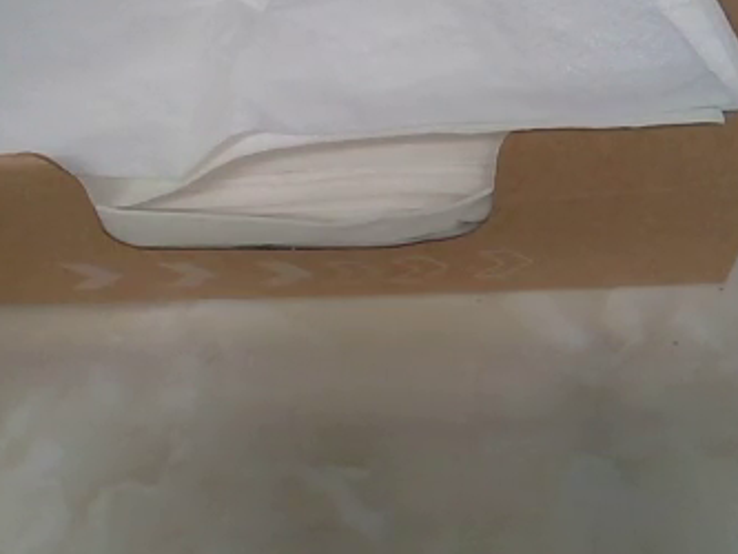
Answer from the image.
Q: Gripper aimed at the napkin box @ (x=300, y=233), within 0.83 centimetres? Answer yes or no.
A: no
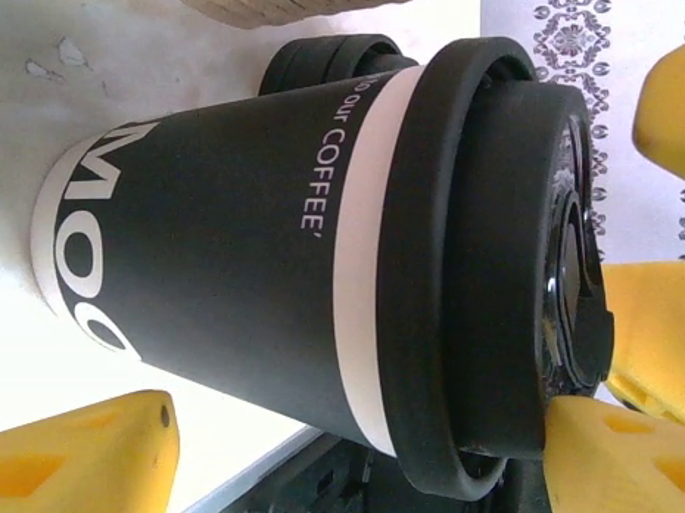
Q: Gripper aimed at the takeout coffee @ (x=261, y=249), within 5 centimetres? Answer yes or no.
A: yes
